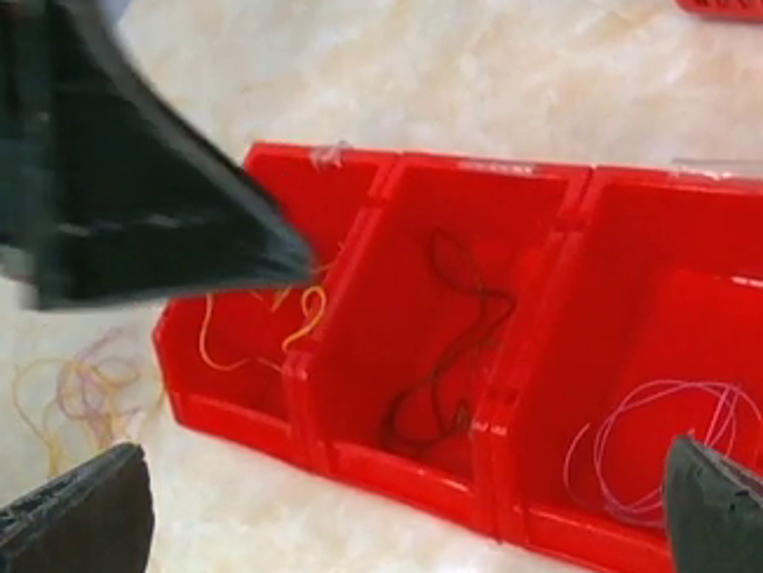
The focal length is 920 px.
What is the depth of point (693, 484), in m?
0.133
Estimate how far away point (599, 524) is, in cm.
39.7
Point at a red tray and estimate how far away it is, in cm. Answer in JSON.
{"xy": [585, 285], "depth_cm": 43.1}
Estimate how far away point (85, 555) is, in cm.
11.6
